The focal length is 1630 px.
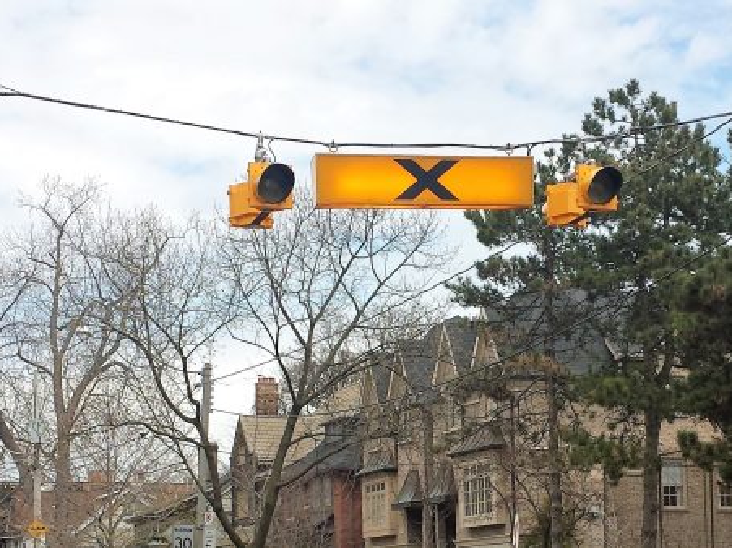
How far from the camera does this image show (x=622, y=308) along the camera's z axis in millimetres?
38966

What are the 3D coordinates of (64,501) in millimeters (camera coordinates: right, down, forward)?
(-8859, 6697, 48209)

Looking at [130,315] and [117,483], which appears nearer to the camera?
[130,315]

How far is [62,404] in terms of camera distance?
44.9m

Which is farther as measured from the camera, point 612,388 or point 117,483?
point 117,483

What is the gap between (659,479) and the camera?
43.4m

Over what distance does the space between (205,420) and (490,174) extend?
21.9m

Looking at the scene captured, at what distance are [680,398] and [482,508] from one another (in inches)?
942

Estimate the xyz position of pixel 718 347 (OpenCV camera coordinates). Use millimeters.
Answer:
(5859, 1229, 27001)

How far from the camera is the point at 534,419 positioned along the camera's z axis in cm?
4062

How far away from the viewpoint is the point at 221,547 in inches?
2596

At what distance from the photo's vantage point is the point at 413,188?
500 inches

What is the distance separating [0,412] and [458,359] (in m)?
12.7

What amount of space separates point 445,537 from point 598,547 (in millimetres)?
12954

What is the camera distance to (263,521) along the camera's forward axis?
34.2 meters

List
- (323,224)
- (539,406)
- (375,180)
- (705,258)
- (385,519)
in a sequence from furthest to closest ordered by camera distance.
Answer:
(385,519), (539,406), (323,224), (705,258), (375,180)

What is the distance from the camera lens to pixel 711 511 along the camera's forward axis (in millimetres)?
44561

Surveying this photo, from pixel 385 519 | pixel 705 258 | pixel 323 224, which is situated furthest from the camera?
pixel 385 519

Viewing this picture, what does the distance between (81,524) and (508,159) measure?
4202 cm

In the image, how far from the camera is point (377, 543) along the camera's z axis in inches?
2444

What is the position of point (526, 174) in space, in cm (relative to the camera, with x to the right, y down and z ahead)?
(128, -80, 1297)

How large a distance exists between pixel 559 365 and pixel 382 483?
24.3 metres
